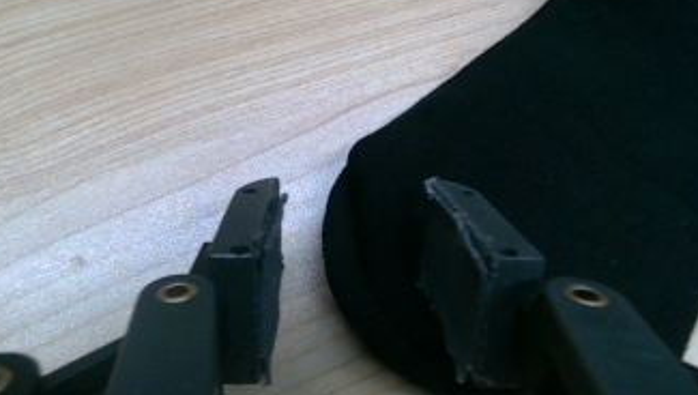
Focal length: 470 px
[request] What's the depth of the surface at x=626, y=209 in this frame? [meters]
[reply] 0.120 meters from the camera.
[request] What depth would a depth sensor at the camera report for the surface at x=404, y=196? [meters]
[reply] Approximately 0.108 meters.
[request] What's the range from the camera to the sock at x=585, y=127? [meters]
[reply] About 0.134 meters.
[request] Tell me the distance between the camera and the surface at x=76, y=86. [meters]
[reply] The camera is 0.123 meters from the surface at x=76, y=86.
